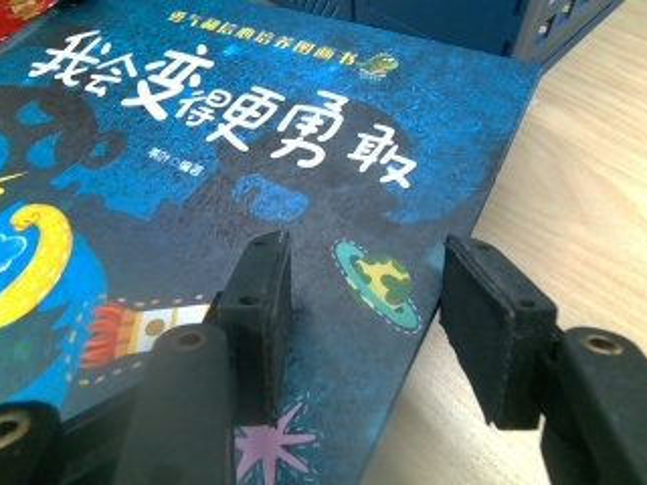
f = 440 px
Need depth of pixel (x=94, y=31) from the camera. Roughly is fine. 8 inches
So how far away from us is pixel (x=126, y=71) in this picture? Roughly is fine. 7 inches
How far back from the lens is pixel (x=338, y=39)? Roughly is fine. 7 inches
Which has the larger distance to the camera, pixel (x=223, y=184) or pixel (x=629, y=136)? pixel (x=629, y=136)
Distance of pixel (x=516, y=203) from the lens? Roughly is fine. 7 inches
How far away does pixel (x=336, y=340) sit from the point where this was shot? Roughly is fine. 4 inches
Taking depth into account, what's the distance between pixel (x=336, y=340) and pixel (x=223, y=184)? Roughly is fine. 2 inches
